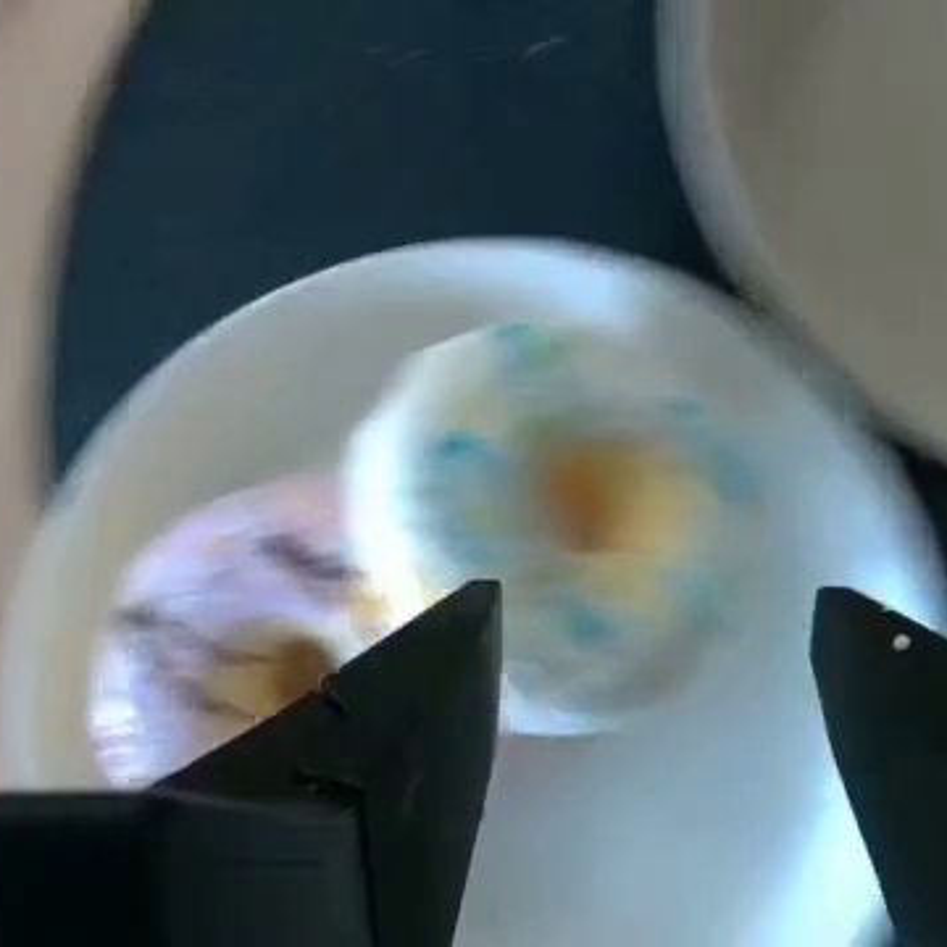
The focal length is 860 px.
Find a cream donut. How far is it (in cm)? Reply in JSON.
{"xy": [548, 474], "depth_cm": 16.1}
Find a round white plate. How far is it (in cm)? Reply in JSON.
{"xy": [672, 837], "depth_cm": 20.5}
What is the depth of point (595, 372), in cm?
17.1
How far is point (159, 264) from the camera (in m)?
0.201
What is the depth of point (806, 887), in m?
0.199
